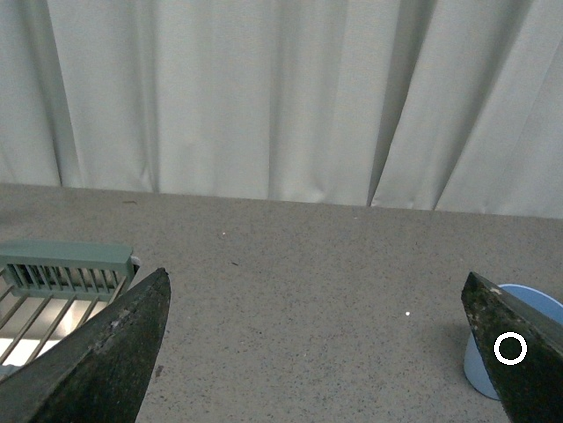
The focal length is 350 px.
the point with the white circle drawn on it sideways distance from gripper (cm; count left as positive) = -4
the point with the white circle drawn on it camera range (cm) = 8
